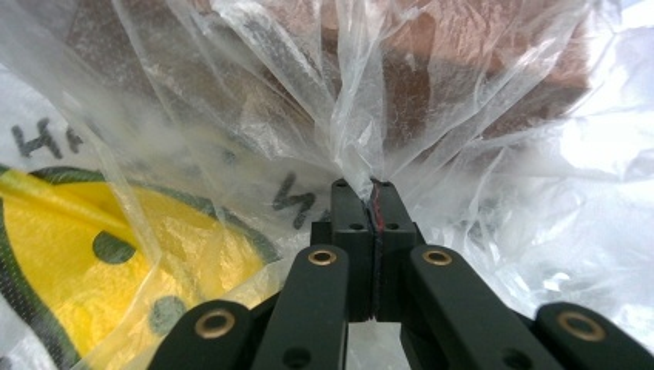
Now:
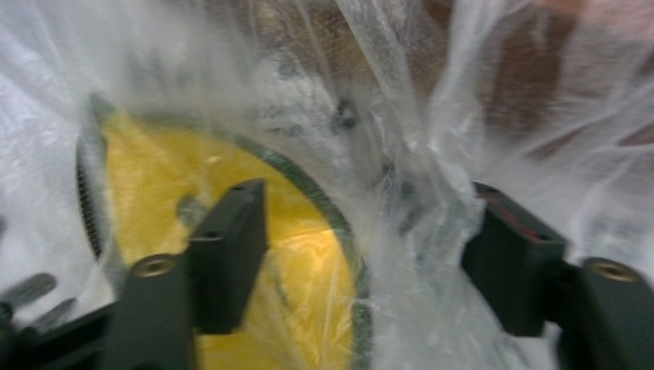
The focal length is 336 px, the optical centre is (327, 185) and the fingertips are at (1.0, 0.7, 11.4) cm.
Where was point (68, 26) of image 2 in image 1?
out of view
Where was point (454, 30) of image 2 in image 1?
[341, 55]
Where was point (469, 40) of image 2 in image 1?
[357, 62]
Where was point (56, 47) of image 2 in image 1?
out of view
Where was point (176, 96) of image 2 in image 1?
[71, 156]
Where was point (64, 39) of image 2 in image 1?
out of view
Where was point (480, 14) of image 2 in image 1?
[362, 41]
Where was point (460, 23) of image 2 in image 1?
[346, 48]
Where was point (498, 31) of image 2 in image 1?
[378, 53]
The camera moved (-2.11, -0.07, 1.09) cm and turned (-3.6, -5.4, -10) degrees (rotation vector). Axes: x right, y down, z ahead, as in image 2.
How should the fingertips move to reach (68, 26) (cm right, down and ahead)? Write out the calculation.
In image 1: out of view, so can't triangulate
Estimated depth ≈ 14.4 cm
Right of the camera = (x - centre x) · depth / focal length = (68 - 327) · 14.4 / 336 = -11.1 cm
Down from the camera = (y - centre y) · depth / focal length = (26 - 185) · 14.4 / 336 = -6.8 cm
Offset = (right, down, depth) - fingertips = (-11.1, -6.8, 14.4) - (1.0, 0.7, 11.4) = (-12.1, -7.5, 3.0) cm
Is that point where the fingertips would close? no
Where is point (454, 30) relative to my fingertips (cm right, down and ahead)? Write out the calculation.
In image 1: (341, 55)
Lens distortion: small
Without the rotation = (341, 55) rotated by (3.6, 5.4, 10) degrees = (399, 36)
Parallax in x = 399 - 454 = -55 px
Pixels from centre = 399 - 327 = 72 px
Depth = (focal length · move right - pixels from centre · move ahead) / parallax = (336 · (-2.11) - 72 · 1.09) / (-55) = (-708.96 - 78.48) / (-55) = -787.44 / (-55) = 14.3 cm
Right of the camera = (x - centre x) · depth / focal length = (454 - 327) · 14.3 / 336 = 5.4 cm
Down from the camera = (y - centre y) · depth / focal length = (30 - 185) · 14.3 / 336 = -6.6 cm
Offset = (right, down, depth) - fingertips = (5.4, -6.6, 14.3) - (1.0, 0.7, 11.4) = (4.4, -7.3, 2.9) cm
Is that point where the fingertips would close? no
